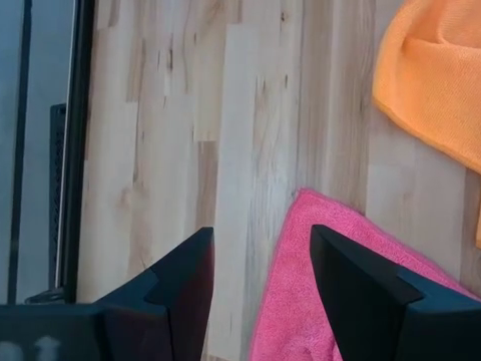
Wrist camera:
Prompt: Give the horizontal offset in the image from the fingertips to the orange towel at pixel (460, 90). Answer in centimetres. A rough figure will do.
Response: 21cm to the right.

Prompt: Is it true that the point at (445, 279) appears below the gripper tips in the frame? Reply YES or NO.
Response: YES.

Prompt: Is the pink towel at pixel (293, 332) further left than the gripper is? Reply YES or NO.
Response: NO

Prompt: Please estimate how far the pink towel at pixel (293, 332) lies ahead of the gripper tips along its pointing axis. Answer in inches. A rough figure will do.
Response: About 7in, forward only.

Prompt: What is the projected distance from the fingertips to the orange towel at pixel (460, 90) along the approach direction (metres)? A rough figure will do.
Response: 0.22m ahead.

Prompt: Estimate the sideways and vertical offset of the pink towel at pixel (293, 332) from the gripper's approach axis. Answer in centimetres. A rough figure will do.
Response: You'd move 6cm to the right and 22cm down.

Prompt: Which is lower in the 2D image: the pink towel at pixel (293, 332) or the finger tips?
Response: The pink towel at pixel (293, 332) is lower in the 2D image.

